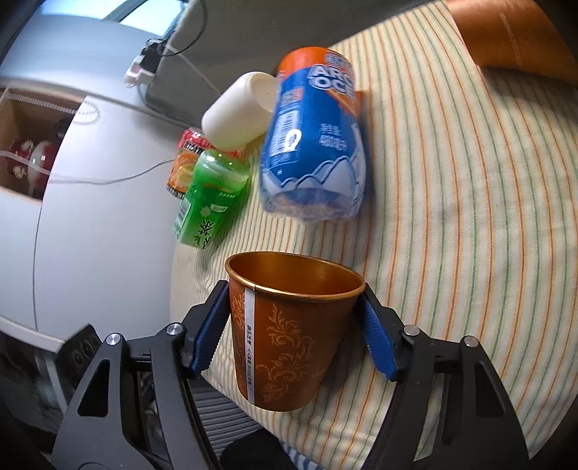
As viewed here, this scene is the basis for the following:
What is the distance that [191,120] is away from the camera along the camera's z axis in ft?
1.544

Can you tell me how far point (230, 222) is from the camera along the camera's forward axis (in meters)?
0.271

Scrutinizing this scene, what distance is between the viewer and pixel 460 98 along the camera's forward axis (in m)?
0.091

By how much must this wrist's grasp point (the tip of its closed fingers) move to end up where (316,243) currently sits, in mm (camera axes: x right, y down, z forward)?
(18, -26, 30)

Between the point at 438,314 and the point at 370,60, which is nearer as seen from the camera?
the point at 438,314

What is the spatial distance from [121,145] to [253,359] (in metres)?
0.585

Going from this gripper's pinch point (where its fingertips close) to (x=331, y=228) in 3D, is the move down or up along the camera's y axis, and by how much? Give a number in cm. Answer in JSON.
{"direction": "up", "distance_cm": 3.7}

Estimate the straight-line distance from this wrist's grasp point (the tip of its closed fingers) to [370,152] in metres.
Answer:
0.105

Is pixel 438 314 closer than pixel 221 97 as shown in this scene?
Yes

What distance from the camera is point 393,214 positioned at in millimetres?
119

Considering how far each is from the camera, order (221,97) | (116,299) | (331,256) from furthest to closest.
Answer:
(116,299), (221,97), (331,256)

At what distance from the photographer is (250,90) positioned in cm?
18.8

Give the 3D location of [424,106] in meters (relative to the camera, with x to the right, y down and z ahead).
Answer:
(0.089, -0.081, 0.111)

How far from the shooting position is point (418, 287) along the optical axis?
0.098 metres

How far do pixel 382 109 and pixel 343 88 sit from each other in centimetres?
3.7

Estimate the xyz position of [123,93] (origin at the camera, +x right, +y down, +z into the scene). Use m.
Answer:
(-0.449, -0.365, 0.385)

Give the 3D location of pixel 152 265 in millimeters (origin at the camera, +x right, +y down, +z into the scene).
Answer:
(-337, 91, 466)

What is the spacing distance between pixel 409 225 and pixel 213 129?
0.232m

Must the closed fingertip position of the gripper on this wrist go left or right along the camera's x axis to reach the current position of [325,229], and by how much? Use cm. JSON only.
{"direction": "right", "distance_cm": 2.4}

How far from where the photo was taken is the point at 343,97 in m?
0.120

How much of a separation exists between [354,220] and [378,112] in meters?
0.084

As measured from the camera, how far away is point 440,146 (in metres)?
0.102

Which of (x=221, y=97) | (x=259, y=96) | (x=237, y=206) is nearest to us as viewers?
(x=259, y=96)

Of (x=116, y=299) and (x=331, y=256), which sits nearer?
(x=331, y=256)

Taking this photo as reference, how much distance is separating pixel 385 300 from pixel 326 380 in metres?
0.069

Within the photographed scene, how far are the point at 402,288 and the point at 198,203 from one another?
0.221 metres

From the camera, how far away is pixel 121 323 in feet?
1.270
